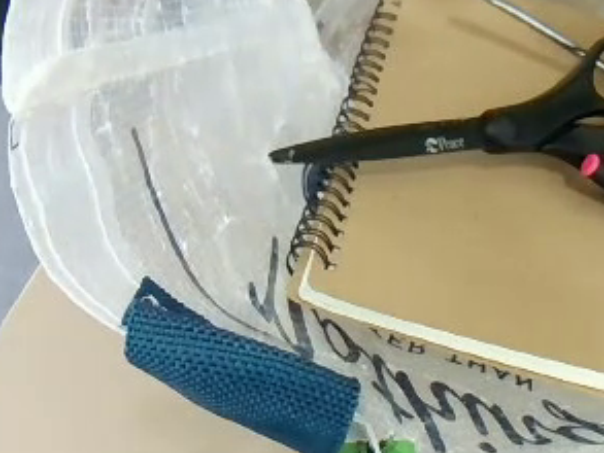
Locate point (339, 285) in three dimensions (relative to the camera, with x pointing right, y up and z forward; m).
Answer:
(0.011, -0.017, 0.221)

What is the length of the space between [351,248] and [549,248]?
0.078m

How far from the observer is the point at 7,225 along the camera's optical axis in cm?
137.8

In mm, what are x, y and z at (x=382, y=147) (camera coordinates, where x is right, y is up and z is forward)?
(27, 28, 256)

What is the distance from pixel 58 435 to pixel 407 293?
0.752 feet

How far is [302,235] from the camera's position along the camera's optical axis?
0.776 ft

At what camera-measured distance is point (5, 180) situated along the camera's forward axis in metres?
1.396

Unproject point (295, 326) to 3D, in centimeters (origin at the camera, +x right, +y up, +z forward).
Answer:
(-0.2, -2.9, 21.7)

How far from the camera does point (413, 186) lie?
10.22 inches

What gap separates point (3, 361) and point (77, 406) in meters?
0.050

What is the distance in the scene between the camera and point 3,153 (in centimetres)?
140.7

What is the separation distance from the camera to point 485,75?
299mm

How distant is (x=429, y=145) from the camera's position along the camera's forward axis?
26.3 centimetres

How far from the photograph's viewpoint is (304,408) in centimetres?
15.1

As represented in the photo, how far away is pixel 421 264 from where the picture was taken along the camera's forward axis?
236 mm
